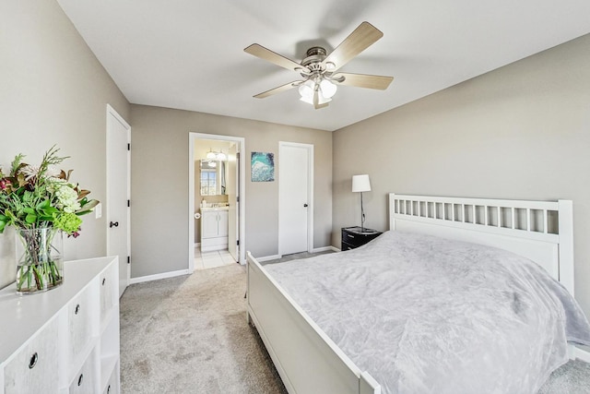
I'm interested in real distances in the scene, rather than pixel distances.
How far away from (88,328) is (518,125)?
3458 millimetres

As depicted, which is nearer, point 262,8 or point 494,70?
point 262,8

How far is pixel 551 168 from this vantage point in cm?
192

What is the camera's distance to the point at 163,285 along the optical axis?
3.06 meters

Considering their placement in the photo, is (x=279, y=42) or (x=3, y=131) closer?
(x=3, y=131)

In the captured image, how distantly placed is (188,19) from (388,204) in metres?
3.11

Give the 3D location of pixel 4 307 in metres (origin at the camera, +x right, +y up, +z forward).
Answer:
(-1.06, -0.40, 0.83)

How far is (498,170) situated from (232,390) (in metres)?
2.95

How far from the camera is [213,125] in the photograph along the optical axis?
3.59 meters

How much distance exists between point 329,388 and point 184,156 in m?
3.34

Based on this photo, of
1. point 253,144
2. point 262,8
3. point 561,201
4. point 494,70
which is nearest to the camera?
point 262,8

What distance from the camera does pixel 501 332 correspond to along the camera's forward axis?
1.24 m

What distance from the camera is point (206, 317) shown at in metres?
2.33

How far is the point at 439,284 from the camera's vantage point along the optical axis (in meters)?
1.77

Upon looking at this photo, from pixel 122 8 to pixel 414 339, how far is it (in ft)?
8.66

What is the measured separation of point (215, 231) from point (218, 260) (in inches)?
34.3

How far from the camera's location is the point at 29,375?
26.7 inches

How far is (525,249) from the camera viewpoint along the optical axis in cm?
199

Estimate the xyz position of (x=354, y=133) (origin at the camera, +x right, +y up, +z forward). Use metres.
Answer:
(1.07, 1.14, 4.11)

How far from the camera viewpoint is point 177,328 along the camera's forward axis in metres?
2.15

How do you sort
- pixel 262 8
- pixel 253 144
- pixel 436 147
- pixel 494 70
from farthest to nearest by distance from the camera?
1. pixel 253 144
2. pixel 436 147
3. pixel 494 70
4. pixel 262 8

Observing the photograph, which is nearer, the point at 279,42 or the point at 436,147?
the point at 279,42

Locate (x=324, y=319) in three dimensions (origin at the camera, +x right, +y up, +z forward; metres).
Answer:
(0.17, -0.71, 1.32)
